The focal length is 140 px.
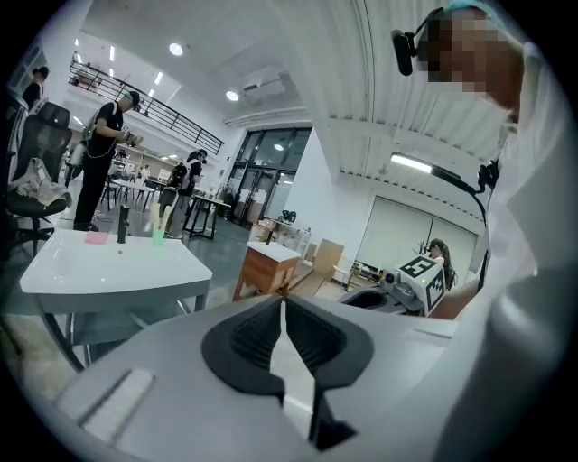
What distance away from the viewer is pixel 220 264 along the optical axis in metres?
1.75

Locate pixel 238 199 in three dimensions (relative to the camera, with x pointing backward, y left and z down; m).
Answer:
(-5.663, 2.042, -1.252)

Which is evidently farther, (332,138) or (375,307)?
(332,138)

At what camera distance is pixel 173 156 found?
15.083 ft

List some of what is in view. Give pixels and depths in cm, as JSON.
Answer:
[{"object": "green cup", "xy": [159, 237], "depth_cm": 56.4}]

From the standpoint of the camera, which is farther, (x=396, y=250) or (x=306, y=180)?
(x=306, y=180)

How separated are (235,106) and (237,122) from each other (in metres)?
0.81

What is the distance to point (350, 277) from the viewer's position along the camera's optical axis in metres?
3.18

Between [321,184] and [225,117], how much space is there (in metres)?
6.28

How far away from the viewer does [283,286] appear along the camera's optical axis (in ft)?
5.11

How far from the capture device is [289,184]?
4.69 metres

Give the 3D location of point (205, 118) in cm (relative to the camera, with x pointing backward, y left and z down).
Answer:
(-473.8, 373.1, -511.5)

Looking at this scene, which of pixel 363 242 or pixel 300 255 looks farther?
pixel 363 242

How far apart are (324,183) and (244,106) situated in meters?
5.42

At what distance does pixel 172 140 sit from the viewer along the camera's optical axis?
398.9 cm

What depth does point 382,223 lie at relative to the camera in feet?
10.40

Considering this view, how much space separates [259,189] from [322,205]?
2.72 m

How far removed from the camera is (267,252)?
1356 mm
